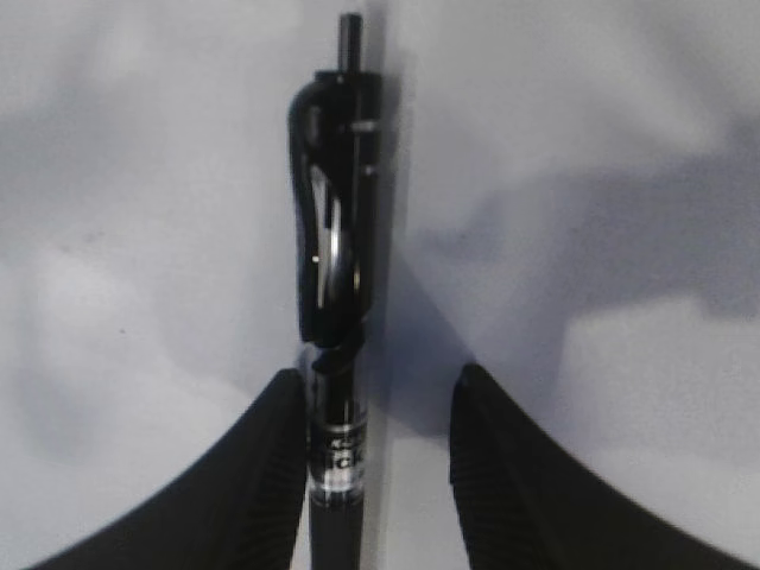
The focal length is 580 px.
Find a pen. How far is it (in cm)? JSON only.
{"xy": [337, 298], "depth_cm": 10.3}
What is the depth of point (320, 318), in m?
0.104
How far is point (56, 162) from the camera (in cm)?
11.6
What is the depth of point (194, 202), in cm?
11.5
